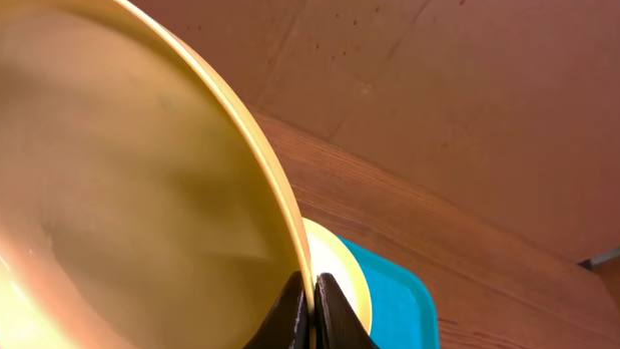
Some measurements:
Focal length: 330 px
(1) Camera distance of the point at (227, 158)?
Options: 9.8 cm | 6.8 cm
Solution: 9.8 cm
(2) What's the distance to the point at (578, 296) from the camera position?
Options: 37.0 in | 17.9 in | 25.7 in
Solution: 25.7 in
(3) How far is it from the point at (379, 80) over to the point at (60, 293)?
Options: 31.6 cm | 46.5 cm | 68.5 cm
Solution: 46.5 cm
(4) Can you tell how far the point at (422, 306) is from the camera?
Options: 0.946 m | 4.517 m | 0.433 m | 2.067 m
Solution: 0.433 m
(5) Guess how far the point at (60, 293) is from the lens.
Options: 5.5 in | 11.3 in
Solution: 5.5 in
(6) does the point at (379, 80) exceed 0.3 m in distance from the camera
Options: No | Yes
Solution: Yes
